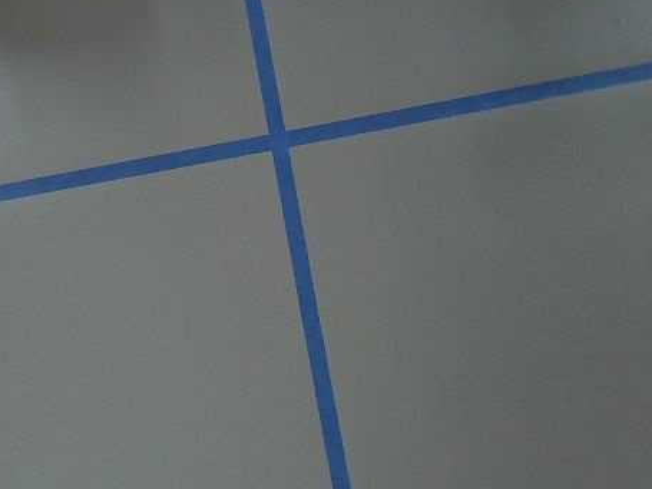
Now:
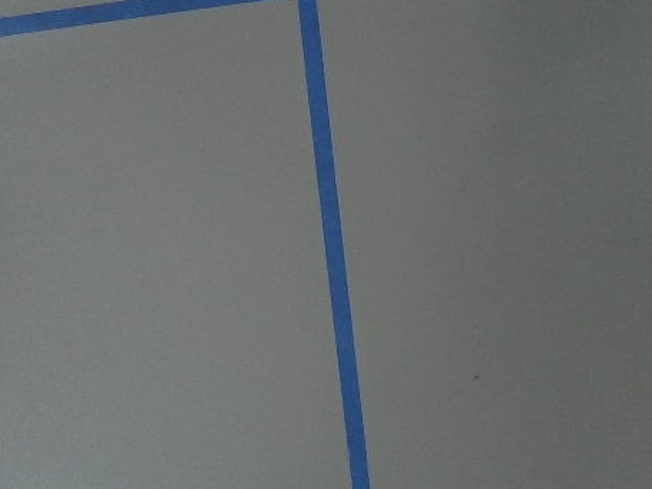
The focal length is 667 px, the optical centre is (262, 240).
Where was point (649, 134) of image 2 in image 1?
[607, 255]
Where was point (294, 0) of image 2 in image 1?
[270, 154]
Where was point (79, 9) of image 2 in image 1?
[76, 172]
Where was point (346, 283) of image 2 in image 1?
[336, 413]
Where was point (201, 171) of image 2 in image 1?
[192, 313]
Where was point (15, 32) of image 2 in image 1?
[17, 196]
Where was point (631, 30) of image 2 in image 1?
[576, 163]
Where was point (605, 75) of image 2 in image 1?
[558, 204]
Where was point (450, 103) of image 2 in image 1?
[419, 238]
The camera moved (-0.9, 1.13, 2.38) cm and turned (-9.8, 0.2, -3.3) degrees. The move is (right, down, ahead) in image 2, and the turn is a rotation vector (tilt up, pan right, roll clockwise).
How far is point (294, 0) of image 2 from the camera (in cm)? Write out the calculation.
Same point in image 1: (270, 154)
Lens distortion: small
With the camera's turn undone = (270, 154) rotated by (9.8, -0.2, 3.3) degrees = (276, 35)
Parallax in y = 35 - 0 = 35 px
Pixels from centre = 35 - 240 = -205 px
Depth = (focal length * move down - pixels from centre * move ahead) / parallax = (667 * 1.13 - (-205) * 2.38) / 35 = (753.71 - (-487.9)) / 35 = 1241.61 / 35 = 35.5 cm
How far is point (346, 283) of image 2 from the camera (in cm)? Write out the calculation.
Same point in image 1: (336, 413)
Lens distortion: small
With the camera's turn undone = (336, 413) rotated by (9.8, -0.2, 3.3) degrees = (325, 299)
Parallax in x = 325 - 346 = -21 px
Pixels from centre = 325 - 262 = 63 px
Depth = (focal length * move right - pixels from centre * move ahead) / parallax = (667 * (-0.9) - 63 * 2.38) / (-21) = (-600.3 - 149.94) / (-21) = -750.24 / (-21) = 35.7 cm
